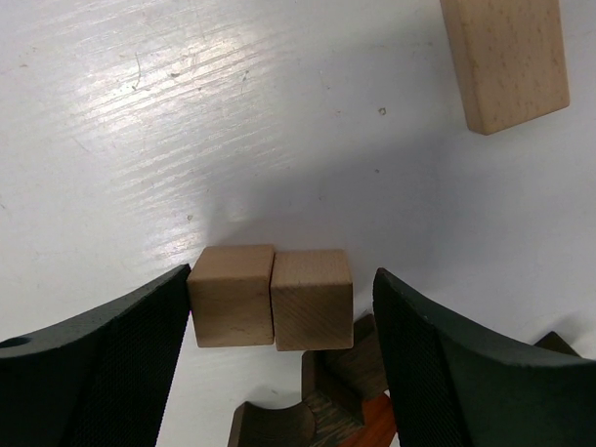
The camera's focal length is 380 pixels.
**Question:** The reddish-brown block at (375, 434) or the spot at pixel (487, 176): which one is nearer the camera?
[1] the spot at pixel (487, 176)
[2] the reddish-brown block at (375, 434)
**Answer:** [1] the spot at pixel (487, 176)

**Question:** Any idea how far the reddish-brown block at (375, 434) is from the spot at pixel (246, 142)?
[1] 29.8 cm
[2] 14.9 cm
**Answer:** [2] 14.9 cm

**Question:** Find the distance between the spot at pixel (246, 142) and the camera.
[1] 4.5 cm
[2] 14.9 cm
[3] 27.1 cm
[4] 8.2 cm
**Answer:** [2] 14.9 cm

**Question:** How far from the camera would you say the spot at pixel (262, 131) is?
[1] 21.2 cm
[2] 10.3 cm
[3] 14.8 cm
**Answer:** [3] 14.8 cm

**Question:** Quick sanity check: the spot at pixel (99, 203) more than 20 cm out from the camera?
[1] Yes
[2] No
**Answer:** [2] No

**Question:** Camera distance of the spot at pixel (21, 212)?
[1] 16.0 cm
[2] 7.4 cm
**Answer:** [1] 16.0 cm

